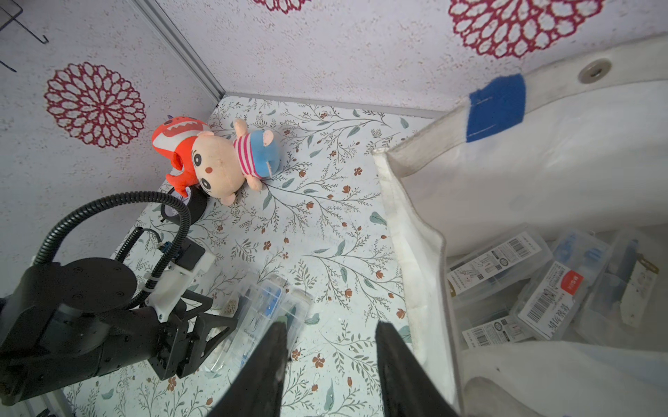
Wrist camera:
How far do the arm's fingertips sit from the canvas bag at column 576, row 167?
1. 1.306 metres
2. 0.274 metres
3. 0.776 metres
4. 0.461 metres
2
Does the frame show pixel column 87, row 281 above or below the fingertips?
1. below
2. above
2
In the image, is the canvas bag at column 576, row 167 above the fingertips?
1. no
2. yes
2
